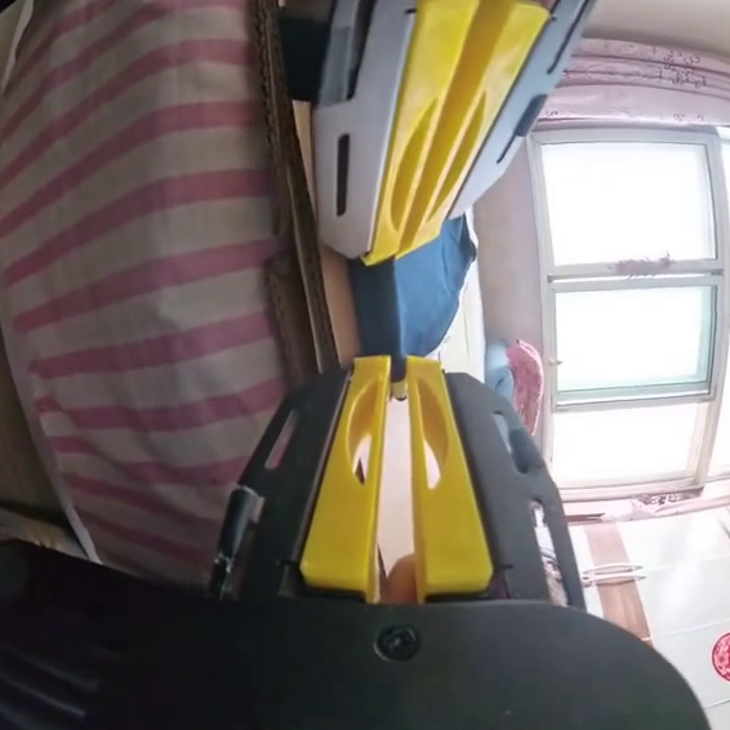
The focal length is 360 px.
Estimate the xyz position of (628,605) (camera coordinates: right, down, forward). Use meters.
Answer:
(1.690, 1.596, 1.650)

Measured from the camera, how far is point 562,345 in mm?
2516

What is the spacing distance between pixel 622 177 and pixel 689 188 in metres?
0.554

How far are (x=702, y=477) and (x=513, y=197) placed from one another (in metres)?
2.984

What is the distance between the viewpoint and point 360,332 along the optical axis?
0.204 meters

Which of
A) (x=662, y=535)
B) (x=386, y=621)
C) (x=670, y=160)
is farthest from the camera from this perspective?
(x=662, y=535)

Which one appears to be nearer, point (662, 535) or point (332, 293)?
point (332, 293)

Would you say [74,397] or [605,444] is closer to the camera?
[74,397]

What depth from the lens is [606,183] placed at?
6.504 feet

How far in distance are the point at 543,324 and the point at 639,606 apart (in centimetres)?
207.5

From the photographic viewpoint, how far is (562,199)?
2145 millimetres

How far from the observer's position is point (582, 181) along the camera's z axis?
2043mm

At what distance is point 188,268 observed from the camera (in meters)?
0.163

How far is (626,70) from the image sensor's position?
4.528ft

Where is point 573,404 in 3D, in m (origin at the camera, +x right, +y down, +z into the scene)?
(1.654, 0.317, 2.570)

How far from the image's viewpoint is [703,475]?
2.272 meters

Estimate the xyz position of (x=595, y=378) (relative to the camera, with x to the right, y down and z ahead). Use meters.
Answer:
(1.840, 0.111, 2.530)

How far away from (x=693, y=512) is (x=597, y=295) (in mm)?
2122

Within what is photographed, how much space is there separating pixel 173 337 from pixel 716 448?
3.863 m

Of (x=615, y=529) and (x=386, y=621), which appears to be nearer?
(x=386, y=621)

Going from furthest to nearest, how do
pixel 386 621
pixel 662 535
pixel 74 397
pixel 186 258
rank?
pixel 662 535 → pixel 74 397 → pixel 186 258 → pixel 386 621

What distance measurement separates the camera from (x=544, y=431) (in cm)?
255.1

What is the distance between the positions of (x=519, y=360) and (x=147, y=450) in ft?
6.657
